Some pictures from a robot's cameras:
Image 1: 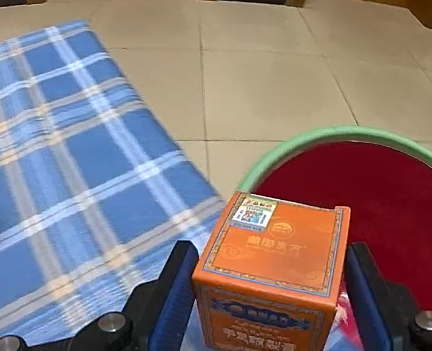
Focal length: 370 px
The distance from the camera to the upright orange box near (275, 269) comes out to 4.2 inches.
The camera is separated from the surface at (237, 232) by 4.7 inches.
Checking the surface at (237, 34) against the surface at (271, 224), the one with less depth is the surface at (271, 224).
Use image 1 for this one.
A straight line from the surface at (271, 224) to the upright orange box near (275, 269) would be 0.7 inches long.
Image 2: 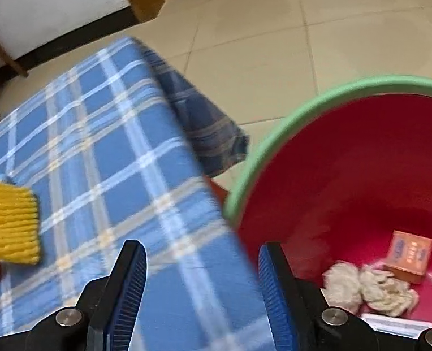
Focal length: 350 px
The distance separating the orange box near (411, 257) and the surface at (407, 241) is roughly 0.8 inches.
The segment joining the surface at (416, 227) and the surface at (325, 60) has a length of 34.9 inches.
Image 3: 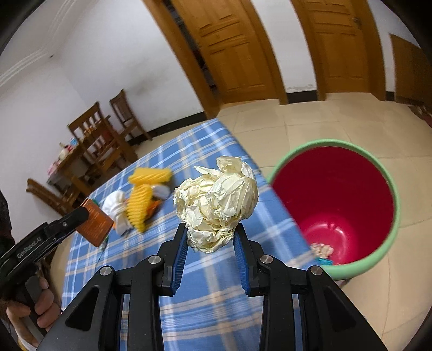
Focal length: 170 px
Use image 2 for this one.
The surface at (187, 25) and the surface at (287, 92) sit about 32.1 inches from each other.
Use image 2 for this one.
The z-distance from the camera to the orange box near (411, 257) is 13.5 inches.
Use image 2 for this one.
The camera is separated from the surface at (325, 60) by 43.5 inches.
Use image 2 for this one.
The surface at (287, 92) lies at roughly 42.5 inches from the camera.
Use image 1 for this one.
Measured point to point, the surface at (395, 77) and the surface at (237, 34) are 27.3 inches apart.
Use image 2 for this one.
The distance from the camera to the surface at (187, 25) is 63.9 inches.
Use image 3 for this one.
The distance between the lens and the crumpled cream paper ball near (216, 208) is 4.1 inches.
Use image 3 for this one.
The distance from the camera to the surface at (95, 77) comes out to 66.3 inches.
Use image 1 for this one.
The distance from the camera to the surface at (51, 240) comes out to 8.3 inches.
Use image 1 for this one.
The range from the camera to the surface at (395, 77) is 54.8 inches.
